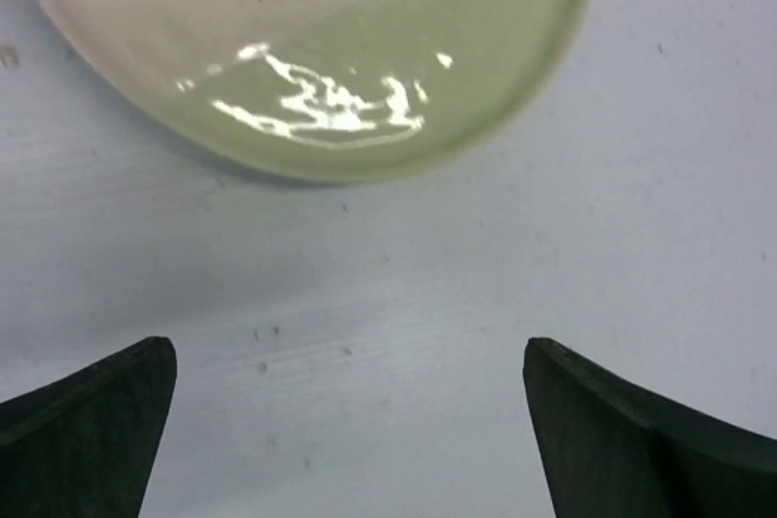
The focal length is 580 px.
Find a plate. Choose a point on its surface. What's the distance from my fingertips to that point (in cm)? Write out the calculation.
Where the fingertips would meet: at (347, 350), depth ≈ 14.9 cm
Plate: at (335, 55), depth ≈ 19.9 cm
Forward = object depth − fingertip depth = 19.9 − 14.9 = 5.0 cm
Right of the fingertips ≈ -0.6 cm
Down from the fingertips ≈ -9.5 cm
Total distance = √(forward² + right² + down²) = √(5.0² + (-0.6)² + (-9.5)²) = 10.8 cm
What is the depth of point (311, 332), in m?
0.230
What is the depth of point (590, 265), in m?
0.270
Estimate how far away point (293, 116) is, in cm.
19.5
